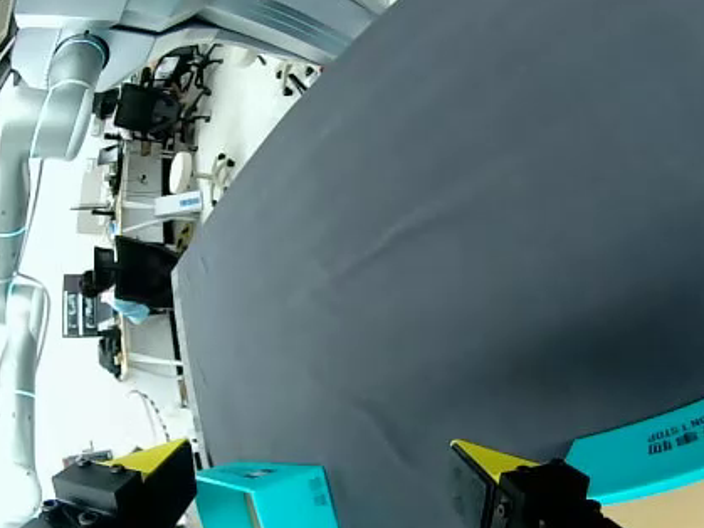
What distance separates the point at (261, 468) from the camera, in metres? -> 0.59 m from the camera.
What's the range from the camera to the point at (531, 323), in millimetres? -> Approximately 324 mm.
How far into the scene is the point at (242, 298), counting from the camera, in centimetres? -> It's about 75 cm away.
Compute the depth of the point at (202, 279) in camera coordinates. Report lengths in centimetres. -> 93 cm or so.
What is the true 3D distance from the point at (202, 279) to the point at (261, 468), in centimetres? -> Around 55 cm.
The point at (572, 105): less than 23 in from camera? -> Yes.
